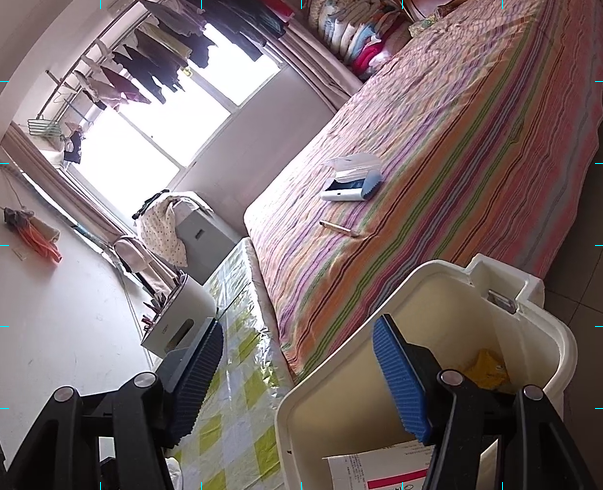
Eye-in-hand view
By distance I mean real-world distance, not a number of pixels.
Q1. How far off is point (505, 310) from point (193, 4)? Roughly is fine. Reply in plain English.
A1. roughly 284 cm

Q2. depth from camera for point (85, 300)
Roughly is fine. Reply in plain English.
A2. I'd estimate 119 cm.

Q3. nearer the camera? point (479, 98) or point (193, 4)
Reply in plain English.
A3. Point (479, 98), I think.

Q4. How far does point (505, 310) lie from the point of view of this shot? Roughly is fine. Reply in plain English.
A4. Its depth is about 18 cm.

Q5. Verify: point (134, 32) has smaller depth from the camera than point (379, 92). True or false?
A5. false

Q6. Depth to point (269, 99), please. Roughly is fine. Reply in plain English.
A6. About 274 cm from the camera.

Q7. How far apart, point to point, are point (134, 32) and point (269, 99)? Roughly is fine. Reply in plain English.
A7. Around 152 cm, point to point.

